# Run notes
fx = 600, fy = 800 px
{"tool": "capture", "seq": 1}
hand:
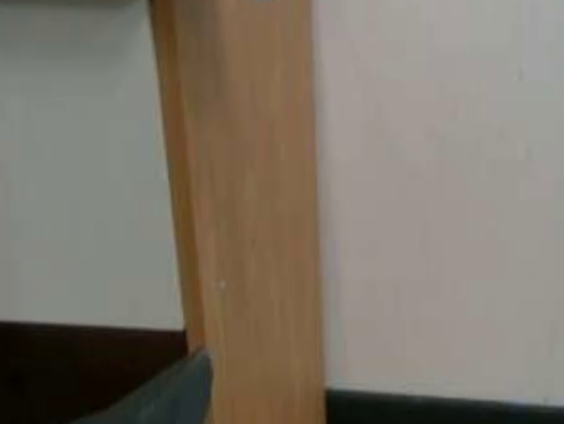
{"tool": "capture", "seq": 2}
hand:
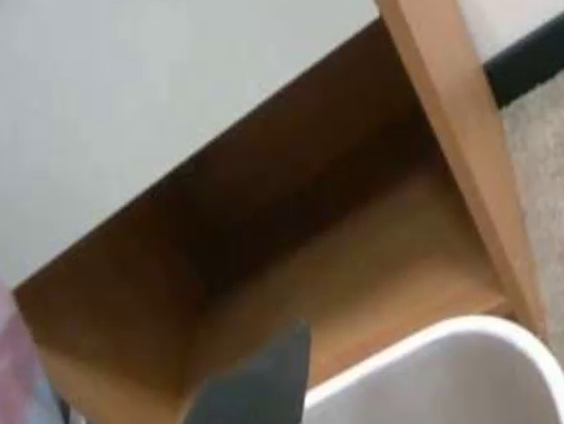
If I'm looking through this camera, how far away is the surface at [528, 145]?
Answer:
approx. 66.7 centimeters
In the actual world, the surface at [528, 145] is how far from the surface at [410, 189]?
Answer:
approx. 14.5 centimeters
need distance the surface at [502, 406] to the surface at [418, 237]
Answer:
approx. 40.1 centimeters
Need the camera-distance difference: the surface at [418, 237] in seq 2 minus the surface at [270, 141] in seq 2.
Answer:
approx. -19.7 centimeters
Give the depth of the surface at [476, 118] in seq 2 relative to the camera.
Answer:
approx. 55.1 centimeters
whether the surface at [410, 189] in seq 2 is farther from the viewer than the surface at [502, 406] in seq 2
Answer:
yes
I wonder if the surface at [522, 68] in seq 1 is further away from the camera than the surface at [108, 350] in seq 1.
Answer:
no
